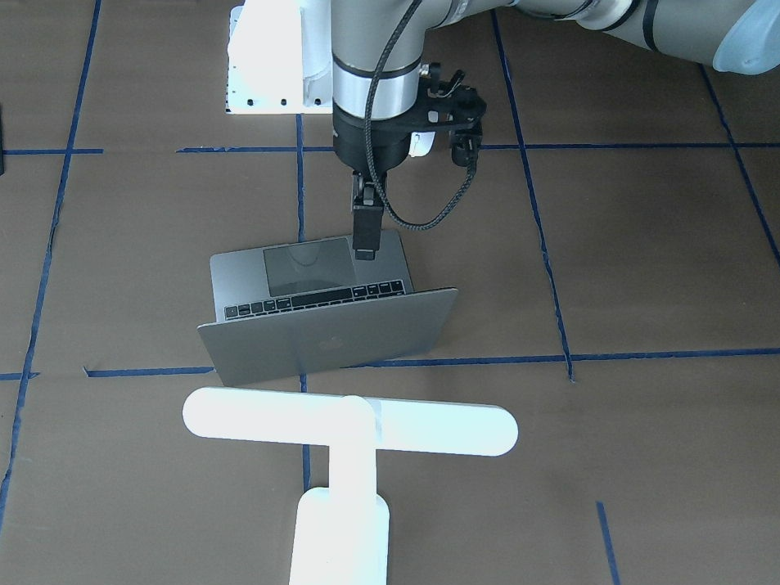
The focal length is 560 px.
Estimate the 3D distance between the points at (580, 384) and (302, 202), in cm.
52.6
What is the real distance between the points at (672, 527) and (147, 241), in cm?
87.4
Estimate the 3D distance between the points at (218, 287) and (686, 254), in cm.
77.3
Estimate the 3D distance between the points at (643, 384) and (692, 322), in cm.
14.2
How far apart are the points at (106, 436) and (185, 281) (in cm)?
25.3
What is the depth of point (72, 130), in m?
0.995
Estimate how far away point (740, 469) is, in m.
0.807
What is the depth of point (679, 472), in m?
0.797
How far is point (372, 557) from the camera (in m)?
0.418
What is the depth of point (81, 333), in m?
0.842
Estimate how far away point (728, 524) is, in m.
0.770
